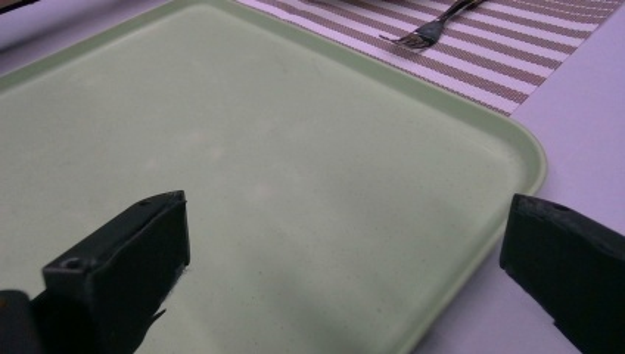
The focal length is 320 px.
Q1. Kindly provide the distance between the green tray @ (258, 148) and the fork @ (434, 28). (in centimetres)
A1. 17.5 cm.

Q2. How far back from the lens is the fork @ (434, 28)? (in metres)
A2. 0.256 m.

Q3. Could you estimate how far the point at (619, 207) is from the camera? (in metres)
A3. 0.146 m.

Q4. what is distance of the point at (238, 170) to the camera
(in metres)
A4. 0.190 m.

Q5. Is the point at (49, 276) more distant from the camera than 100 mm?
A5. Nope.

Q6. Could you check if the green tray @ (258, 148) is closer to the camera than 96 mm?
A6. Nope.

